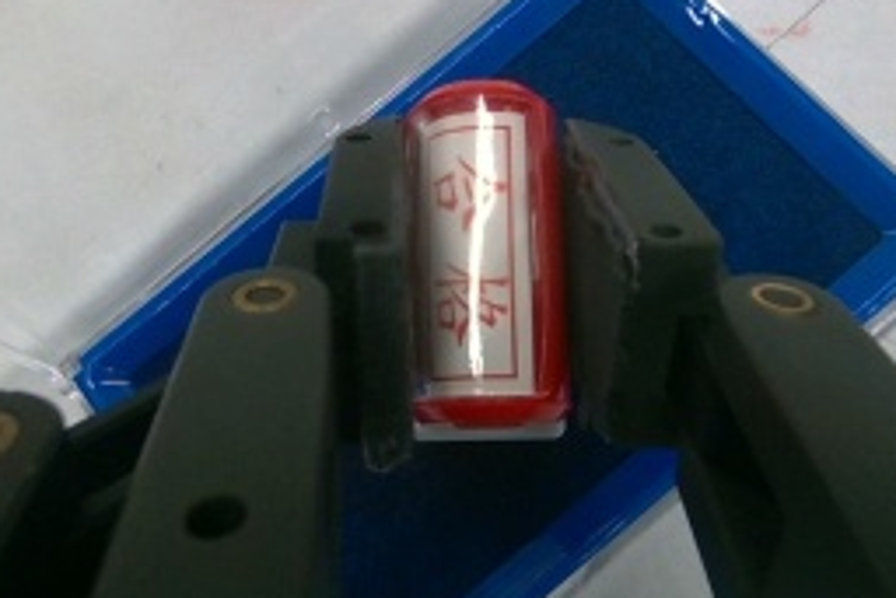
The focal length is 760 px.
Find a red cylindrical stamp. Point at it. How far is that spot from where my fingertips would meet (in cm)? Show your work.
Where the fingertips would meet: pixel (464, 226), depth ~ 10.8 cm
Red cylindrical stamp: pixel (477, 127), depth ~ 10.6 cm
Forward = object depth - fingertip depth = 10.6 - 10.8 = -0.2 cm
Right of the fingertips ~ 0.2 cm
Down from the fingertips ~ -1.4 cm
Total distance = sqrt(forward**2 + right**2 + down**2) = sqrt((-0.2)**2 + 0.2**2 + (-1.4)**2) = 1.4 cm
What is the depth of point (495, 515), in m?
0.125
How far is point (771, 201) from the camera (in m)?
0.128
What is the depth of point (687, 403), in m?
0.086
